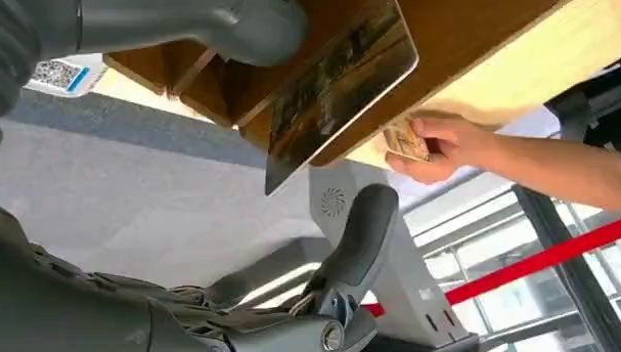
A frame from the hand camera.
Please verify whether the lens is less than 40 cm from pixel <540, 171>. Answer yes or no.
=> No.
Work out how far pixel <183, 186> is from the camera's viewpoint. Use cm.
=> 211.2 cm.
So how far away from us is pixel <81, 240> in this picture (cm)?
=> 228.1 cm.
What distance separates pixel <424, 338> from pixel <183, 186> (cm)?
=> 139.4 cm.
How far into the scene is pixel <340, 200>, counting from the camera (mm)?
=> 1319 mm.
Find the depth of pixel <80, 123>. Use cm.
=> 149.8 cm.
